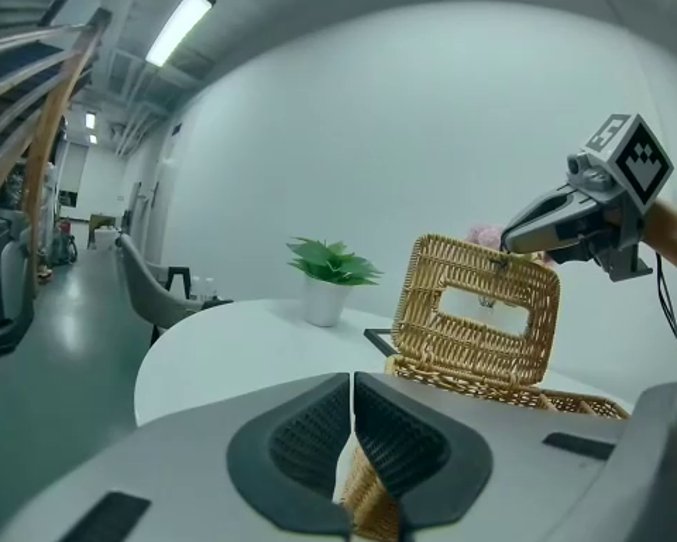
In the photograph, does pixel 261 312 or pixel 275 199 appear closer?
pixel 261 312

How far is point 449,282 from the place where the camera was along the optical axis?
201 mm

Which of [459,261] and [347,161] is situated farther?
[347,161]

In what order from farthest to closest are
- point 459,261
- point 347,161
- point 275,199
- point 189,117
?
point 189,117 > point 275,199 > point 347,161 > point 459,261

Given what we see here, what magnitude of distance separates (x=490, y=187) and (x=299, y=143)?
0.793 metres

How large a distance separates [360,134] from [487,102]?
0.455 meters

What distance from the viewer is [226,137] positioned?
1270 millimetres

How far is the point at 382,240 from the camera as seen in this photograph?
66.3cm

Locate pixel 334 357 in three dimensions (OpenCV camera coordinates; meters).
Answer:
(-0.007, 0.144, 0.338)

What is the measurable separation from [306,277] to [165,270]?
0.954 meters

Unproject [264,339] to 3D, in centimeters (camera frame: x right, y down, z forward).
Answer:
(-12.4, 11.4, 33.9)

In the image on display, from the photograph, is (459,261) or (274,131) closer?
(459,261)

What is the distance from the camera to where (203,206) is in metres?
1.353

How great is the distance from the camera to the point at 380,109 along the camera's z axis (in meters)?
0.676

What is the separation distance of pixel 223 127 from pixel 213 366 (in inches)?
68.81

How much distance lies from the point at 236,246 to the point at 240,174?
0.422 m

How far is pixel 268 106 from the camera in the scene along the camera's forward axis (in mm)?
1038

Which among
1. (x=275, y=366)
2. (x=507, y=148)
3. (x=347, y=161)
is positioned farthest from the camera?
(x=347, y=161)

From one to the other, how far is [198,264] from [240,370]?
1407 millimetres

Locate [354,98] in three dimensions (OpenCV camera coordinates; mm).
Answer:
(58, -714, 736)

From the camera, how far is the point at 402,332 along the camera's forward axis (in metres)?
0.211

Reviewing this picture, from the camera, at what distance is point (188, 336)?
10.99 inches

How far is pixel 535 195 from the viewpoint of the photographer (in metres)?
0.430
